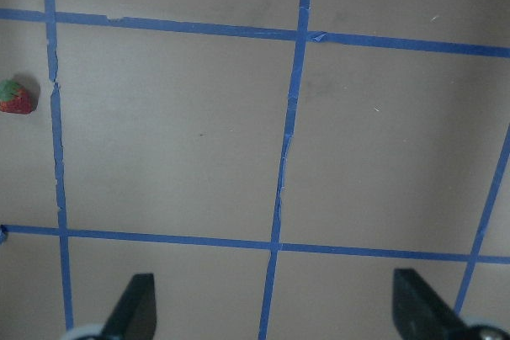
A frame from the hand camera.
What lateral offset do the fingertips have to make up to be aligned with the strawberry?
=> 23.3 cm to the left
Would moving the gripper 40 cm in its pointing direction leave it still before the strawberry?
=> No
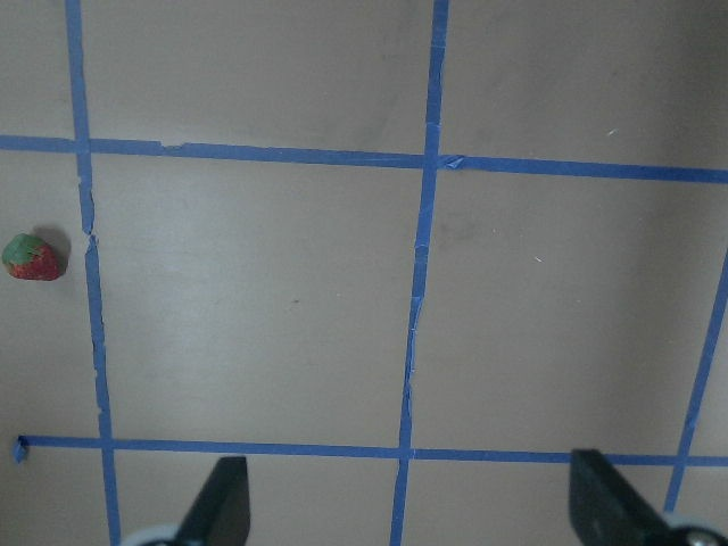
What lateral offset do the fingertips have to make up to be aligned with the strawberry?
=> 24.3 cm to the left
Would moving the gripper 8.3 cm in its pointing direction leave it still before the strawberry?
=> Yes
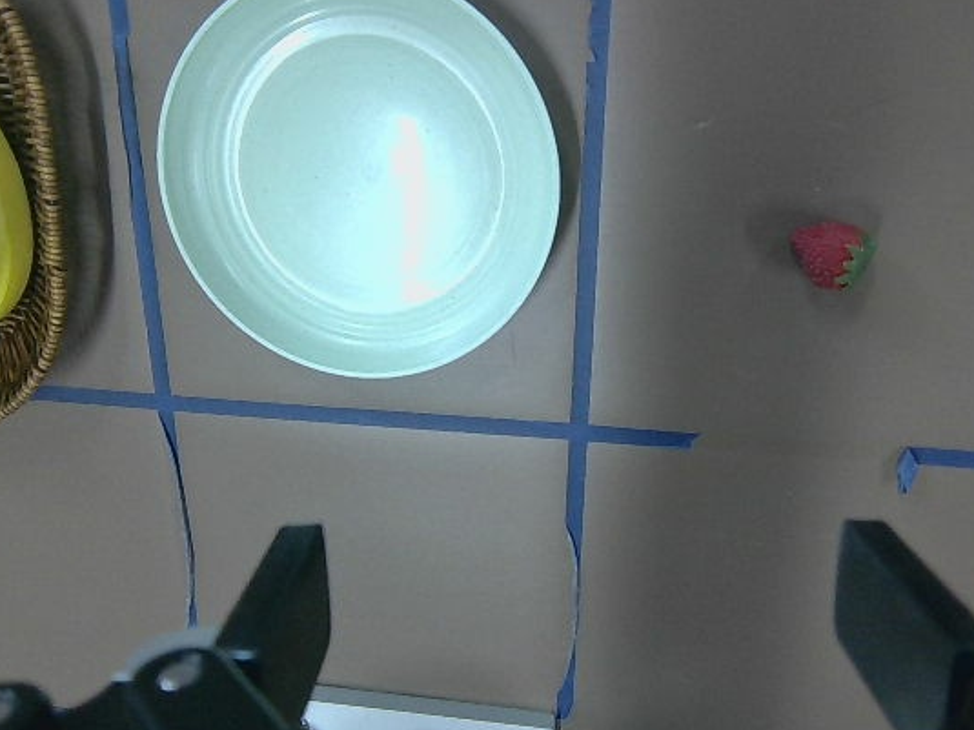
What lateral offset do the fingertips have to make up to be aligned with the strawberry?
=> 12.5 cm to the right
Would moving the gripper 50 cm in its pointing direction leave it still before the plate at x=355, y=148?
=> No
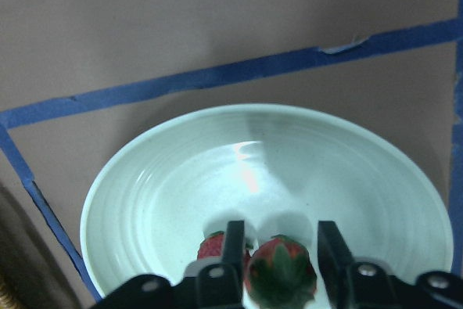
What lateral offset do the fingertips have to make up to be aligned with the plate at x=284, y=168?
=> 0.2 cm to the right
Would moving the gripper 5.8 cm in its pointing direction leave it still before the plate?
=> No
